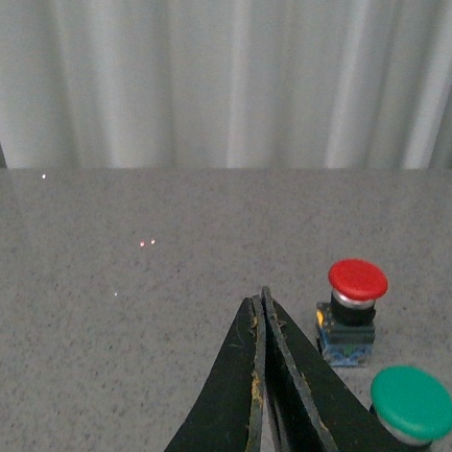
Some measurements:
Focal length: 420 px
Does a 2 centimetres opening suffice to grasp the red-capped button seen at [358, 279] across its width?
Nope
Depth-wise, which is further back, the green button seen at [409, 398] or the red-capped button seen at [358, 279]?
red-capped button
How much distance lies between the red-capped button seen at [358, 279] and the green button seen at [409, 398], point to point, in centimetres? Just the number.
8.9
